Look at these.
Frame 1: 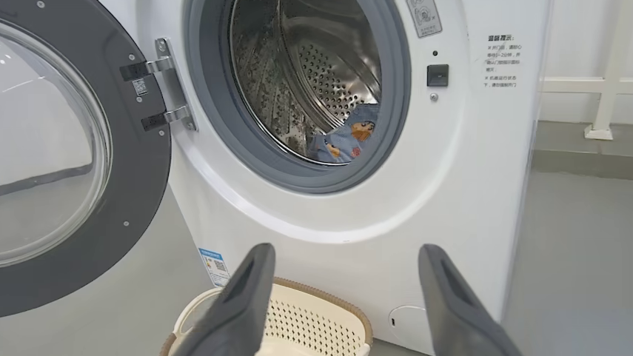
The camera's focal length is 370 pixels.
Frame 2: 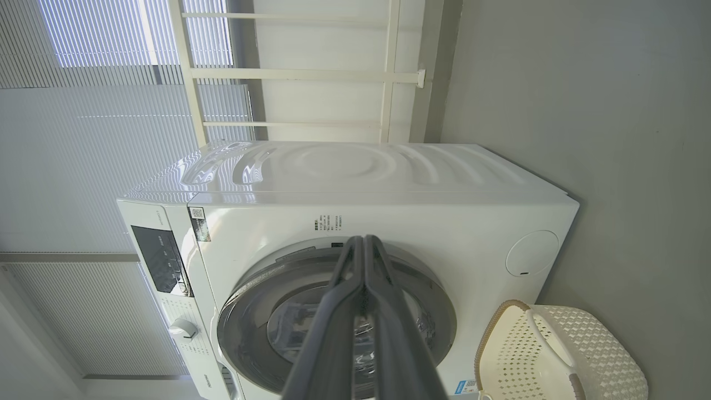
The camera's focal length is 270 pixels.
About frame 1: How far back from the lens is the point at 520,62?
29.1 cm
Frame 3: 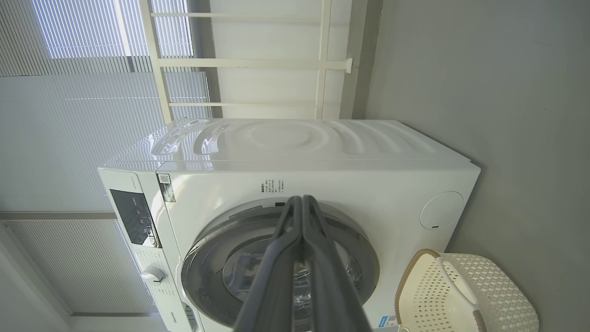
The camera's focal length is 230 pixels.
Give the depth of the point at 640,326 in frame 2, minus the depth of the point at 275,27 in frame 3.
-59.4 cm
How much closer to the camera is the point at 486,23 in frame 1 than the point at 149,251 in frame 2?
11.7 cm
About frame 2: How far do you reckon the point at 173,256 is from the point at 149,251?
3.8 cm
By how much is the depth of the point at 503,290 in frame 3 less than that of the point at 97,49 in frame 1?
11.2 cm
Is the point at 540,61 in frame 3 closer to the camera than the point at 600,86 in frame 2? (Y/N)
Y
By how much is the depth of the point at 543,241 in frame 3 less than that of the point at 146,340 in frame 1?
36.7 cm
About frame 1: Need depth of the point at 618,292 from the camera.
57.9 cm
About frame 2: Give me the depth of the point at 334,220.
40.1 cm
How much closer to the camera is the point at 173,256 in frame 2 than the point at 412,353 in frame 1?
14.2 cm
